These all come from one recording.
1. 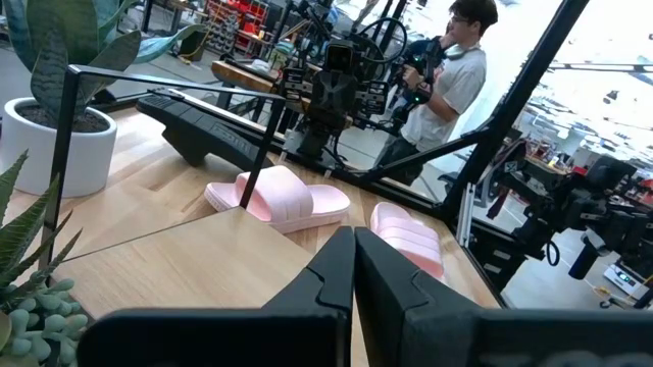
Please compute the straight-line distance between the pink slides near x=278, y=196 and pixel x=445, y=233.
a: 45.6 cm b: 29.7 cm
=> a: 45.6 cm
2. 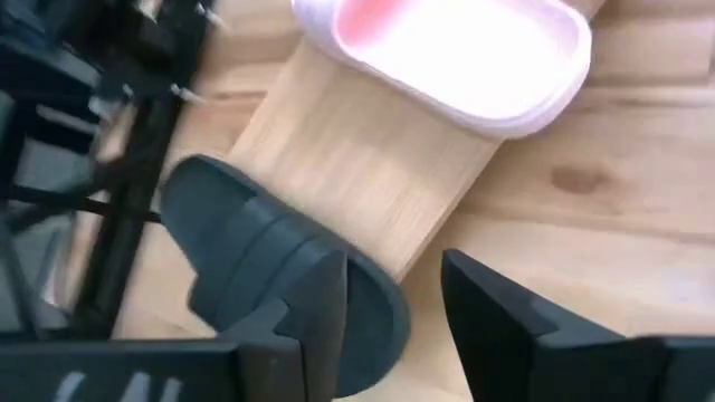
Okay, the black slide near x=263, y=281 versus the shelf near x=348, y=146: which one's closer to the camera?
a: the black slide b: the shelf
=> a: the black slide
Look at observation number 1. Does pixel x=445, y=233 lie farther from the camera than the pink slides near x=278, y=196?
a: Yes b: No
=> a: Yes
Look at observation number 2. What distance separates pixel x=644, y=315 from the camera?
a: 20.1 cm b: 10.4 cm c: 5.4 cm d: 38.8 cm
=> a: 20.1 cm
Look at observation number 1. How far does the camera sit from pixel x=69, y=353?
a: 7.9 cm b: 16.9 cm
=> b: 16.9 cm
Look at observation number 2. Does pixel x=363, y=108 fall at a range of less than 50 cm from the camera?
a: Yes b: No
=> a: Yes
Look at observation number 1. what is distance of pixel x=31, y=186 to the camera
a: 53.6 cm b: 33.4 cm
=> b: 33.4 cm
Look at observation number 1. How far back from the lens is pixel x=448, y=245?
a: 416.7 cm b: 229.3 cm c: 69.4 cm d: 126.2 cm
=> c: 69.4 cm
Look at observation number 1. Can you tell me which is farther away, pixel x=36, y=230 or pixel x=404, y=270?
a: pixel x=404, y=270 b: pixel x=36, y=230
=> b: pixel x=36, y=230
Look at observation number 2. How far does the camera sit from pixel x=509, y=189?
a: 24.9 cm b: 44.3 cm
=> a: 24.9 cm
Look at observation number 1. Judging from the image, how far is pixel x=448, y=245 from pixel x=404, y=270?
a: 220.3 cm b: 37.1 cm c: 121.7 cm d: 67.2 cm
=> d: 67.2 cm
